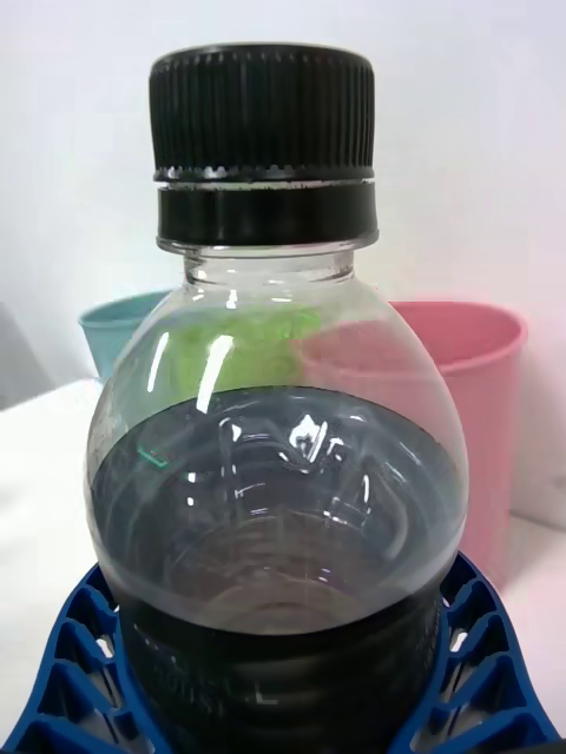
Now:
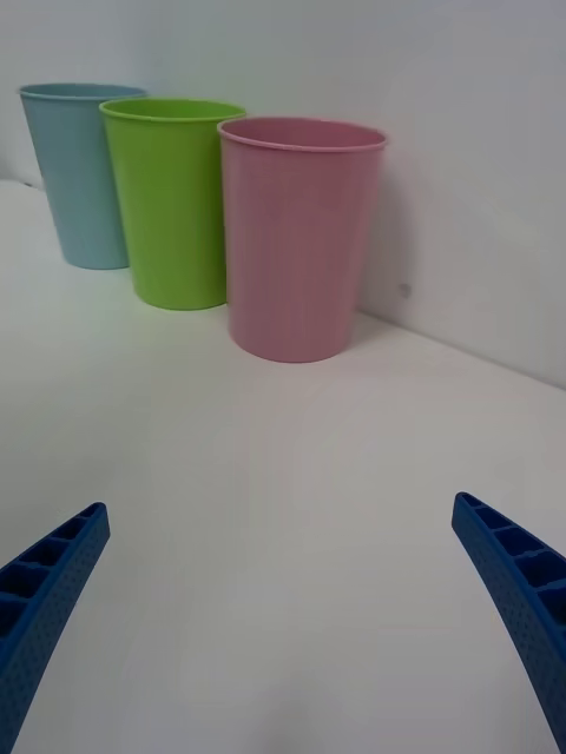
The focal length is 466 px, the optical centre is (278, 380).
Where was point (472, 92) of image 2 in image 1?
out of view
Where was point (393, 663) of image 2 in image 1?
out of view
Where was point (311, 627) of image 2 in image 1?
out of view
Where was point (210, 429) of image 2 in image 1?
out of view
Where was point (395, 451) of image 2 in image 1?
out of view
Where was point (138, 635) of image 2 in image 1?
out of view
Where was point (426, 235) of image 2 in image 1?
out of view
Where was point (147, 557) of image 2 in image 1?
out of view
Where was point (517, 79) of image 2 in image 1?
out of view
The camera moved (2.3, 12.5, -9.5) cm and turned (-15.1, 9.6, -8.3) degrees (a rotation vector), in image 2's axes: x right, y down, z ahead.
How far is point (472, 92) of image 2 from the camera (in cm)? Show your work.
Same point in image 1: out of view, so can't triangulate
Estimated depth ≈ 42.4 cm
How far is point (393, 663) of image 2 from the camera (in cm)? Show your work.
Same point in image 1: out of view, so can't triangulate
Estimated depth ≈ 27.1 cm
